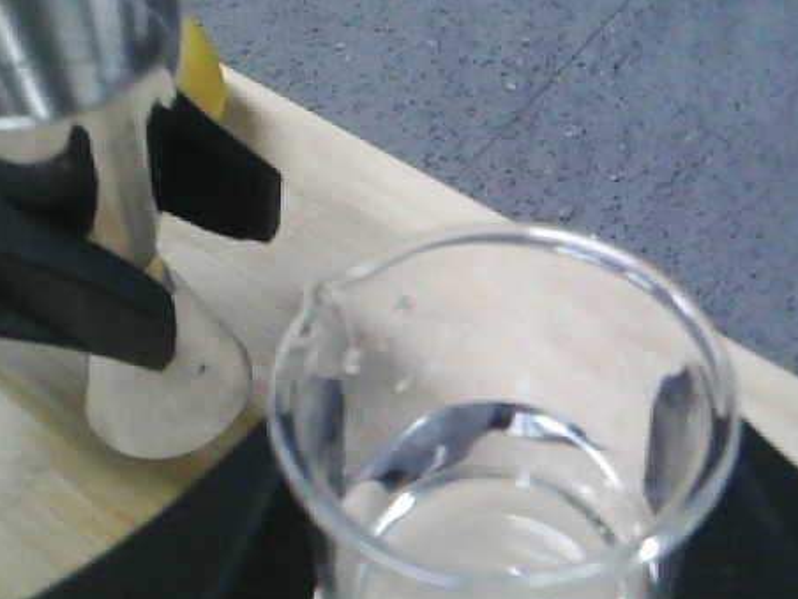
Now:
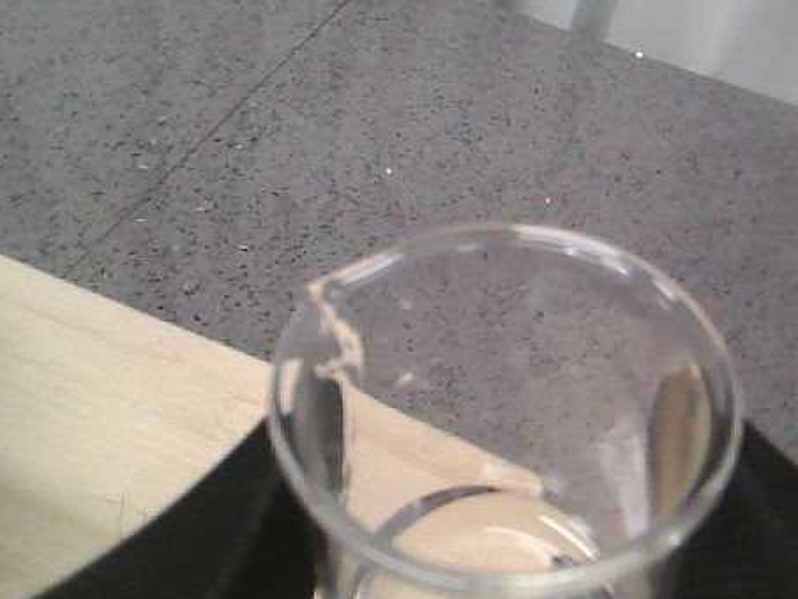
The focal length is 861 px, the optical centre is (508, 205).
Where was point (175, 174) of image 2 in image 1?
[542, 96]
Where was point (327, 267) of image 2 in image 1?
[703, 207]
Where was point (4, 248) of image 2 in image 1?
[390, 155]
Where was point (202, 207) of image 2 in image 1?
[570, 132]
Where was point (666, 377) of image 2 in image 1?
moved
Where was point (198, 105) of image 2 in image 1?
[558, 27]
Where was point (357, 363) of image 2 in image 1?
moved
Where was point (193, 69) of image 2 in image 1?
out of view
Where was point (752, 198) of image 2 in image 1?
out of view
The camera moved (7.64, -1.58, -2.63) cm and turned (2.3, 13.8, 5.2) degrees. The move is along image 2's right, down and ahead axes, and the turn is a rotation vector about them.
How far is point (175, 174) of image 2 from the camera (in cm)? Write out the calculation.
In image 1: (542, 96)
Lens distortion: small
With the camera's turn undone = (542, 96) rotated by (-2.3, -13.8, -5.2) degrees = (324, 136)
Shift in x = 324 - 175 = 149 px
Pixels from centre = 324 - 508 = -184 px
Depth = (focal length · move right - pixels from centre · move ahead) / shift = (861 · 7.64 - (-184) · (-2.63)) / 149 = (6578.04 - 483.92) / 149 = 6094.12 / 149 = 40.9 cm
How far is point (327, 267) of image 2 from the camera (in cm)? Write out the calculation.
In image 1: (703, 207)
Lens distortion: small
With the camera's turn undone = (703, 207) rotated by (-2.3, -13.8, -5.2) degrees = (494, 233)
Shift in x = 494 - 327 = 167 px
Pixels from centre = 494 - 508 = -14 px
Depth = (focal length · move right - pixels from centre · move ahead) / shift = (861 · 7.64 - (-14) · (-2.63)) / 167 = (6578.04 - 36.82) / 167 = 6541.22 / 167 = 39.2 cm
